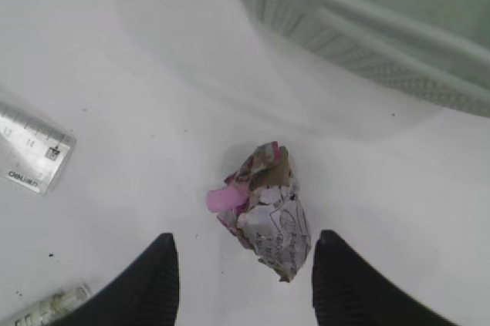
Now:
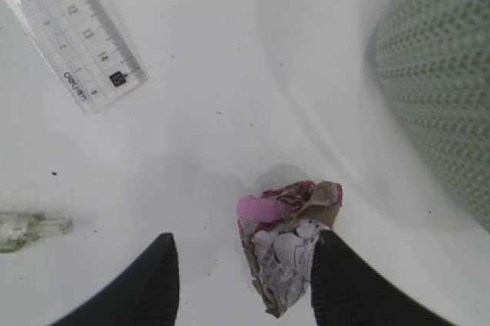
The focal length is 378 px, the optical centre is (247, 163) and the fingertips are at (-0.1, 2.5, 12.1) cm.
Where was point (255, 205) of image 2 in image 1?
[219, 197]
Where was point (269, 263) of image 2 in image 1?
[265, 238]
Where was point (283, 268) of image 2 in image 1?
[280, 235]
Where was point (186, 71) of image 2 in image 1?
[103, 115]
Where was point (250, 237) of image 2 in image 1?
[235, 224]
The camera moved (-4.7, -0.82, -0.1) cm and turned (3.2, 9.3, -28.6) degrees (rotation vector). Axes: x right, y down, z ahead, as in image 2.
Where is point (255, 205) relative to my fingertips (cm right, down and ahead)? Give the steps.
In image 1: (219, 197)
Lens distortion: small
With the camera's turn undone = (219, 197) rotated by (-3.2, -9.3, 28.6) degrees = (139, 185)
Shift in x = 139 - 255 = -116 px
Pixels from centre = 139 - 247 = -108 px
Depth = (focal length * move right - pixels from centre * move ahead) / shift = (378 * (-4.7) - (-108) * (-0.1)) / (-116) = (-1776.6 - 10.8) / (-116) = -1787.4 / (-116) = 15.4 cm
Right of the camera = (x - centre x) * depth / focal length = (255 - 247) * 15.4 / 378 = 0.3 cm
Down from the camera = (y - centre y) * depth / focal length = (205 - 163) * 15.4 / 378 = 1.7 cm
Offset = (right, down, depth) - fingertips = (0.3, 1.7, 15.4) - (-0.1, 2.5, 12.1) = (0.4, -0.8, 3.3) cm
Between the fingers? no
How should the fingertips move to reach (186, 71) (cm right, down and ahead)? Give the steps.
In image 1: (103, 115)
Lens distortion: small
With the camera's turn undone = (103, 115) rotated by (-3.2, -9.3, 28.6) degrees = (71, 51)
Shift in x = 71 - 186 = -115 px
Pixels from centre = 71 - 247 = -176 px
Depth = (focal length * move right - pixels from centre * move ahead) / shift = (378 * (-4.7) - (-176) * (-0.1)) / (-115) = (-1776.6 - 17.6) / (-115) = -1794.2 / (-115) = 15.6 cm
Right of the camera = (x - centre x) * depth / focal length = (186 - 247) * 15.6 / 378 = -2.5 cm
Down from the camera = (y - centre y) * depth / focal length = (71 - 163) * 15.6 / 378 = -3.8 cm
Offset = (right, down, depth) - fingertips = (-2.5, -3.8, 15.6) - (-0.1, 2.5, 12.1) = (-2.4, -6.3, 3.5) cm
Between the fingers? no
